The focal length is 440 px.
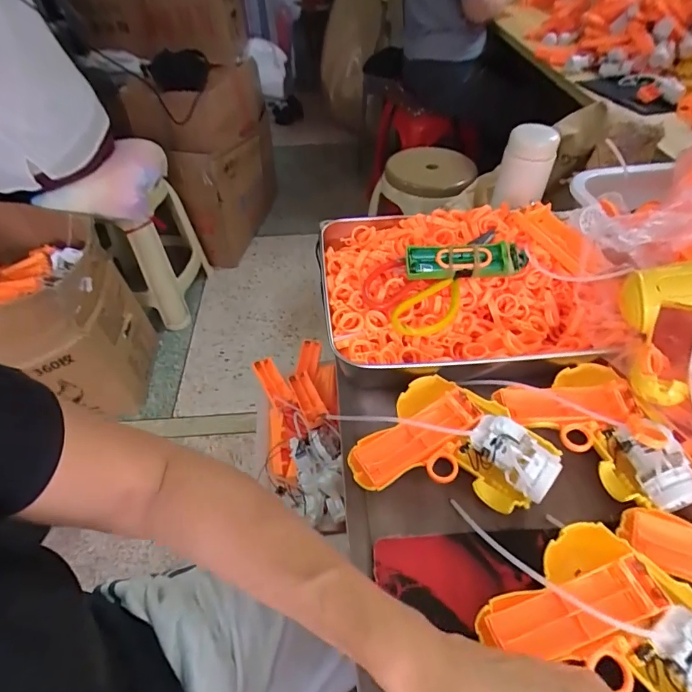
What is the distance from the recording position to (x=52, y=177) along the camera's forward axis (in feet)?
3.87

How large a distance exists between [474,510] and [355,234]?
0.34 metres

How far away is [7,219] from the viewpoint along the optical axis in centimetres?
119.5

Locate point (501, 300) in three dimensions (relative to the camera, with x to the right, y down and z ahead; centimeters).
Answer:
(16.4, -4.8, 46.2)

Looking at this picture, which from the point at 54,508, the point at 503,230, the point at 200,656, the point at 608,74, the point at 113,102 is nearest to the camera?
the point at 54,508

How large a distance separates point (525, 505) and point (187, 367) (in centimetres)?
122.1

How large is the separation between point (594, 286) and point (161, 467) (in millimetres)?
420

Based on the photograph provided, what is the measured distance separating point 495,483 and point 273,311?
1.24 metres

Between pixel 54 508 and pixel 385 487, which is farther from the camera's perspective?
pixel 385 487

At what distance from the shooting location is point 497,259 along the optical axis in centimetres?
43.2

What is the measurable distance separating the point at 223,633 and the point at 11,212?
128.8cm

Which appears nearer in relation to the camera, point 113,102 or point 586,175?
point 586,175

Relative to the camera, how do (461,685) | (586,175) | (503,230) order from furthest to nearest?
(586,175)
(503,230)
(461,685)

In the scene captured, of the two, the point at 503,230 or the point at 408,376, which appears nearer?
the point at 408,376

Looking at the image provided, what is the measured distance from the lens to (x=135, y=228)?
1271 millimetres

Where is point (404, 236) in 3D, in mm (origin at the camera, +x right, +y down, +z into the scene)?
(64, -121, 482)

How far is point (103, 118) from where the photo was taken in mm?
1173

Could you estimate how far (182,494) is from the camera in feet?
0.93

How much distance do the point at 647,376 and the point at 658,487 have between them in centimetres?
8.9

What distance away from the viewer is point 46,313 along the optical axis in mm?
1024

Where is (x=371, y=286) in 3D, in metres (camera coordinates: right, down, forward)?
(0.027, -0.061, 0.454)

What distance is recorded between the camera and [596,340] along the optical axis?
0.41 meters

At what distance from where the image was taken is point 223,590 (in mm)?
429
